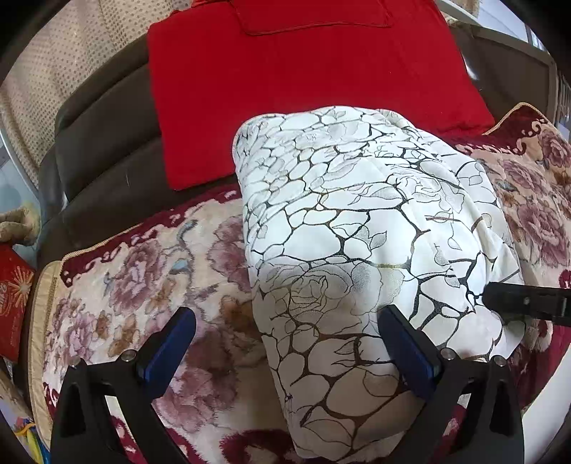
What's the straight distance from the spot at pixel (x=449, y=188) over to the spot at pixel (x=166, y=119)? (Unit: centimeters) 48.6cm.
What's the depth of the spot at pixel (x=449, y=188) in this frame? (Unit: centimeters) 12.9cm.
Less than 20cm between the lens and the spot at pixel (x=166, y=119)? Nope.
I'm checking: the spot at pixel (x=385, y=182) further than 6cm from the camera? Yep.
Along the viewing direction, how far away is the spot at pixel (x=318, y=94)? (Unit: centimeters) 36.4cm.
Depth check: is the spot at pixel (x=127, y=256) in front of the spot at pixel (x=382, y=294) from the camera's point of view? Nope.
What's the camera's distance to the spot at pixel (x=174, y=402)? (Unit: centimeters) 14.8cm.
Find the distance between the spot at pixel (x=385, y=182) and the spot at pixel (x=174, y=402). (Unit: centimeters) 26.4cm.
